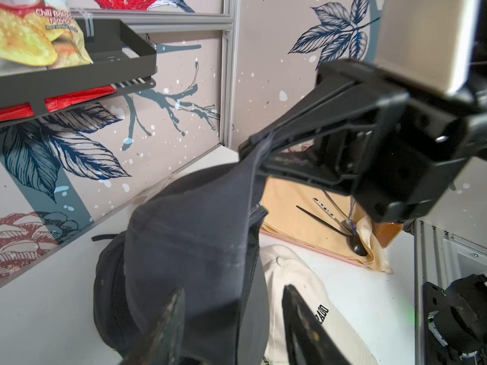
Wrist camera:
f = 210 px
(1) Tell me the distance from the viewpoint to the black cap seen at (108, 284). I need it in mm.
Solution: The camera is 324 mm from the black cap seen at (108, 284).
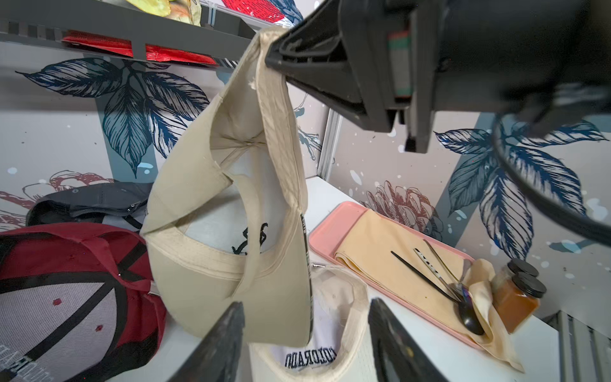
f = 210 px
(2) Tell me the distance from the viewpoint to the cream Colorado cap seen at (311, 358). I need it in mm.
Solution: The camera is 306 mm from the cream Colorado cap seen at (311, 358).
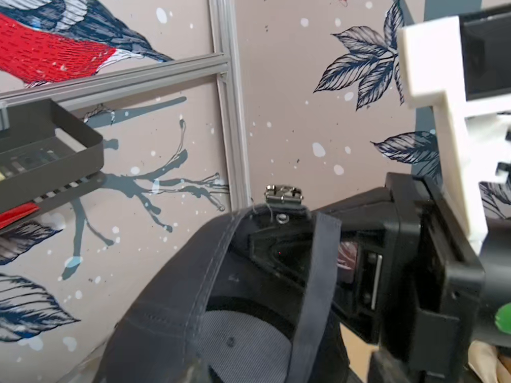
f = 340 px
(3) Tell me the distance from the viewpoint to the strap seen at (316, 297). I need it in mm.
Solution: The camera is 150 mm from the strap seen at (316, 297).
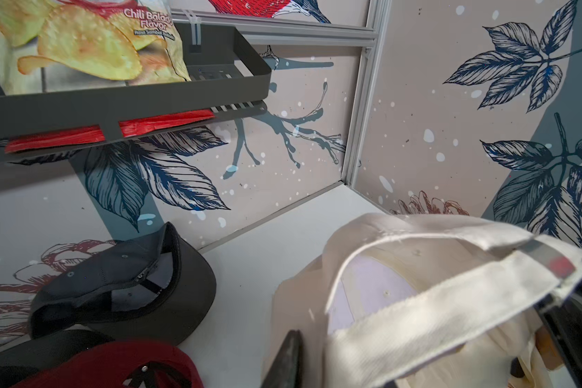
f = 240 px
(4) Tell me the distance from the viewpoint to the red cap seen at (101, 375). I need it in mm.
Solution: The camera is 238 mm from the red cap seen at (101, 375).
